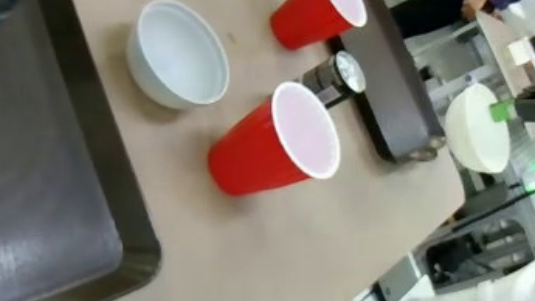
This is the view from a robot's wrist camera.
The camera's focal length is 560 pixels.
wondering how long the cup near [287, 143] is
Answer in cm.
It's about 12.6 cm long.
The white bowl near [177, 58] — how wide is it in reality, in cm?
roughly 10.9 cm
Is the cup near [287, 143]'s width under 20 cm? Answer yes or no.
Yes
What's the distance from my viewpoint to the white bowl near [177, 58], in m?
That's 0.572 m.
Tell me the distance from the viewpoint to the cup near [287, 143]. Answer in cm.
About 50.0 cm from the camera.
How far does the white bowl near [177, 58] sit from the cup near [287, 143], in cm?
Around 15.7 cm, point to point.
